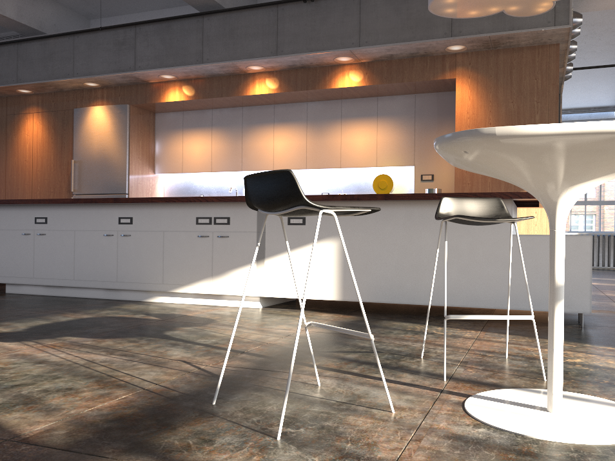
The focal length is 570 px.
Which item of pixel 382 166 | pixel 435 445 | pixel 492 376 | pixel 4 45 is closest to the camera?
pixel 435 445

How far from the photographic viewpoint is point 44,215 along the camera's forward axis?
5.82 meters

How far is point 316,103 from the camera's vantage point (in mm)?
7604

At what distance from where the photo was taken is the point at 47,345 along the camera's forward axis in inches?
125

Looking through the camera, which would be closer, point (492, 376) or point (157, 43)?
point (492, 376)

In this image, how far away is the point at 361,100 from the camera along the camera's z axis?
737cm

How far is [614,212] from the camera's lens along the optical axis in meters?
13.9

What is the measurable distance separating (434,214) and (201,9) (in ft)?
15.0

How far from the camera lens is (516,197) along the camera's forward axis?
4.00 metres

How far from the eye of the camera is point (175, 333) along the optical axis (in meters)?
3.63

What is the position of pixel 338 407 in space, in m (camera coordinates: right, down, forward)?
(0.11, 0.64, 2.03)

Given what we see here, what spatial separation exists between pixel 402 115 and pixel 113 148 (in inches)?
158

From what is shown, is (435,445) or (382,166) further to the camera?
(382,166)

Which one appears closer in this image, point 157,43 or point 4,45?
point 157,43

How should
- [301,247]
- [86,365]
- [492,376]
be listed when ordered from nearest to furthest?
[492,376], [86,365], [301,247]

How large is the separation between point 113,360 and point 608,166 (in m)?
2.31

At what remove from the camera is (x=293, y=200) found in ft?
6.09

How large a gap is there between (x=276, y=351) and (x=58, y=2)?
7.50m

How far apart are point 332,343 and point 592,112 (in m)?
13.2

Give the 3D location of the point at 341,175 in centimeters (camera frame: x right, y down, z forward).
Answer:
(47, -74, 770)

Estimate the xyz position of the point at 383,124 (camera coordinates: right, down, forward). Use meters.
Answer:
(0.96, -1.34, 7.25)

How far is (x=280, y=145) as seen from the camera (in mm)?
7790

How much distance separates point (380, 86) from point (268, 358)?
4706 mm
